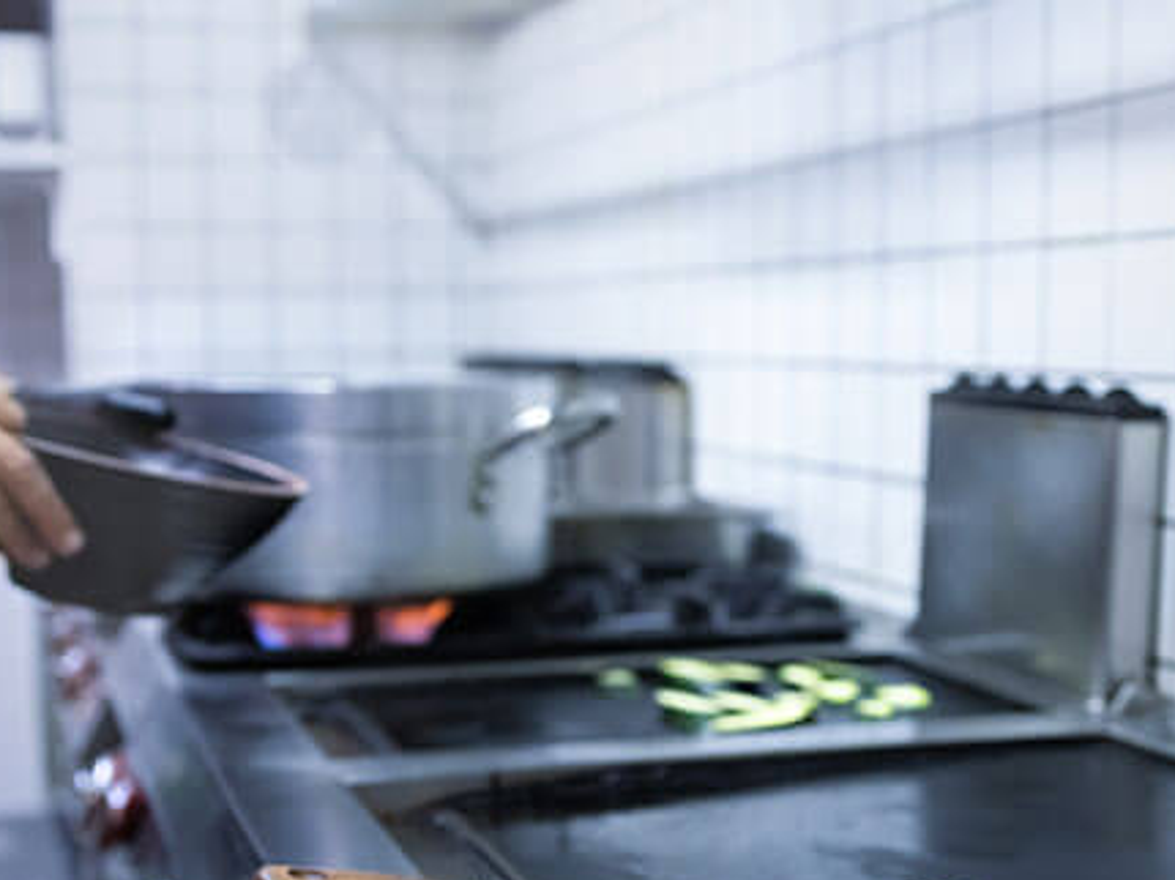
> Depth estimate for the stainless steel pot at <392, 485>, please. No need to be exact.
about 7 feet
> Depth estimate for the gas burner grate, please. No need to be exact.
about 7 feet
> Depth estimate for the flat top grill at <542, 711>, please. No need to be exact.
about 6 feet
> Depth estimate for the spot at <1138, 542>, please. No need to be exact.
about 6 feet
> Depth estimate for the spot at <1157, 556>, please. No need to be exact.
about 6 feet
